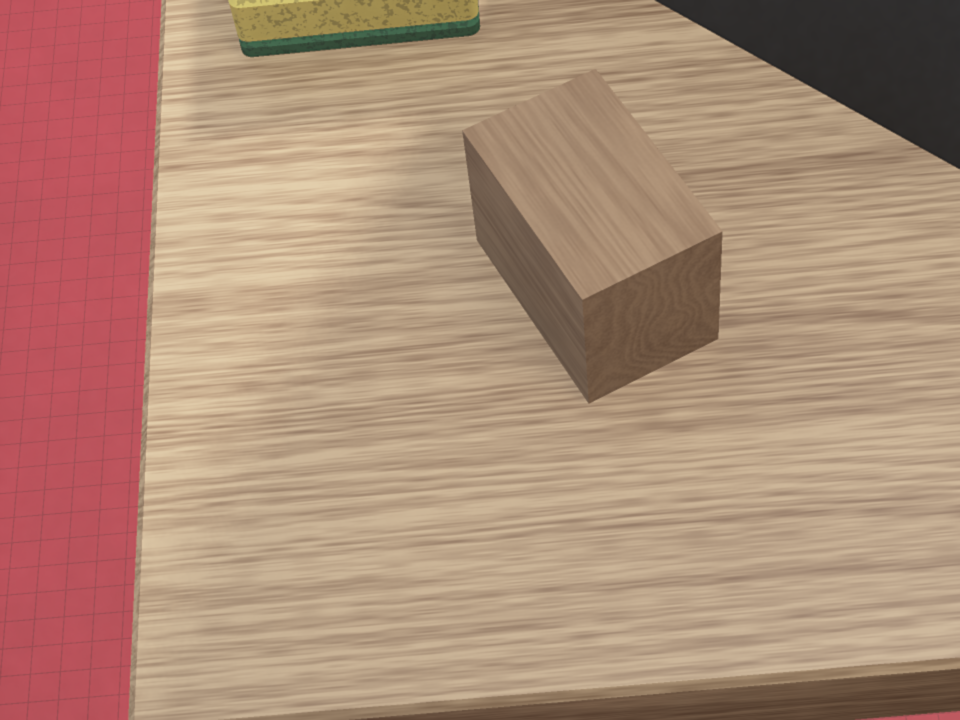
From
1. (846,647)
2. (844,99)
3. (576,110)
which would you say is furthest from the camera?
(844,99)

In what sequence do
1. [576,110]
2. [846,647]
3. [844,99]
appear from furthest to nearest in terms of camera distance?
[844,99], [576,110], [846,647]

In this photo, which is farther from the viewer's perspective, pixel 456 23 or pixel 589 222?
pixel 456 23

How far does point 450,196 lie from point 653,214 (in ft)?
0.286

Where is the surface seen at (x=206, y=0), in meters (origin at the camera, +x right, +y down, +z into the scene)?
(-0.085, -0.112, 0.617)

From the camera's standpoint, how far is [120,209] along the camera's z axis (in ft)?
4.871

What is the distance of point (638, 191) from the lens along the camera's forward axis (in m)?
0.502

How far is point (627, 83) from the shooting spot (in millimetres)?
585

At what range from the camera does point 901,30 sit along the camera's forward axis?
534mm

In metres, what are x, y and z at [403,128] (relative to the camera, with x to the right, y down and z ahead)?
(-0.022, -0.068, 0.582)

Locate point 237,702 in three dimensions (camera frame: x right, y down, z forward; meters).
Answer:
(-0.059, 0.084, 0.485)

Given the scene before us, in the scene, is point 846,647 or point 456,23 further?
point 456,23

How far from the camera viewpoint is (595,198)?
1.647 ft

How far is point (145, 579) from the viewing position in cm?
50.6

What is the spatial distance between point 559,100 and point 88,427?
91.4 centimetres

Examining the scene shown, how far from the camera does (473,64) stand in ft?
1.949

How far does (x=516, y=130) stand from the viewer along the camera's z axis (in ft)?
1.694

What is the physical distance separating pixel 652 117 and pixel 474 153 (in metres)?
0.081

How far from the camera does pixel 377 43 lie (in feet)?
1.966

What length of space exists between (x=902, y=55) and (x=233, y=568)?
22.7 cm

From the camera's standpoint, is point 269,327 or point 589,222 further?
point 269,327

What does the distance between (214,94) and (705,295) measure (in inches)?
6.81

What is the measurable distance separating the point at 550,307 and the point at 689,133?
8.7cm
